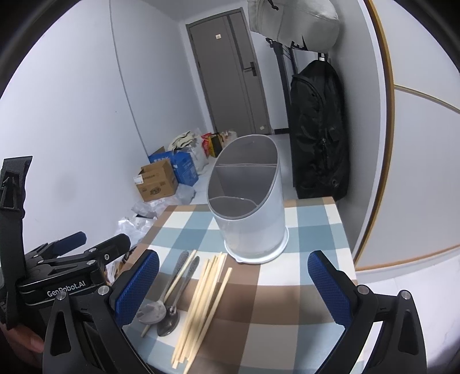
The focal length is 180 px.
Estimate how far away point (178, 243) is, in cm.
35.5
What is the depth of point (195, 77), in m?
2.044
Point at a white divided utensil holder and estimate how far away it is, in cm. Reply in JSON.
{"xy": [245, 190], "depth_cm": 27.5}
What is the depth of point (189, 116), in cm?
200.5
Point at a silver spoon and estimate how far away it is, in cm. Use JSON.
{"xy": [170, 322], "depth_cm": 20.2}
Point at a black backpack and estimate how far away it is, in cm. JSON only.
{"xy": [316, 116], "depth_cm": 35.9}
